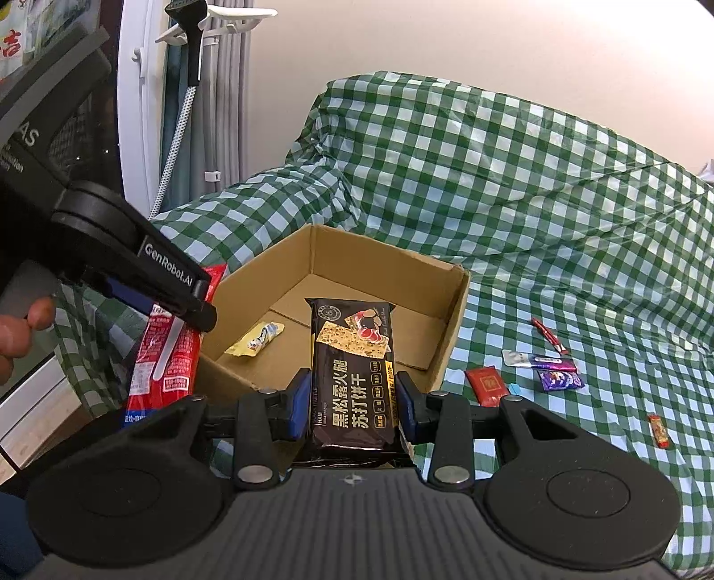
1. If I'm looking through this camera, how far away is the spot at column 88, row 171?
93.0 centimeters.
2. If I'm looking through this camera, how far away is the spot at column 344, row 450?
11.0 centimeters.
3. If I'm looking through this camera, how far away is the spot at column 225, row 183?
101.3 centimeters.
